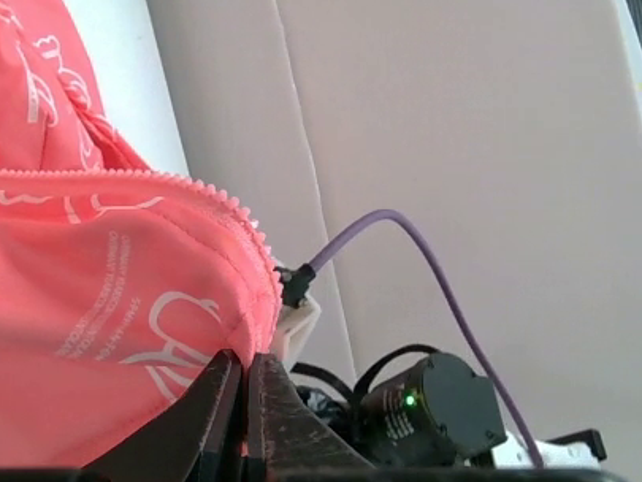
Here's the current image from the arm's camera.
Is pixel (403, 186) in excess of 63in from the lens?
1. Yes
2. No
2
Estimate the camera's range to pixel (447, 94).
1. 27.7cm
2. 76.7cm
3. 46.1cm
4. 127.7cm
2
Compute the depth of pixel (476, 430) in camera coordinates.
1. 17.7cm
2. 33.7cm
2
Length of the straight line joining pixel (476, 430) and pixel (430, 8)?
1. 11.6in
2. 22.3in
2
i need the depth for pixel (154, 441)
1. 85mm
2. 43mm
1
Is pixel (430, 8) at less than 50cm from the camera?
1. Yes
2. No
2
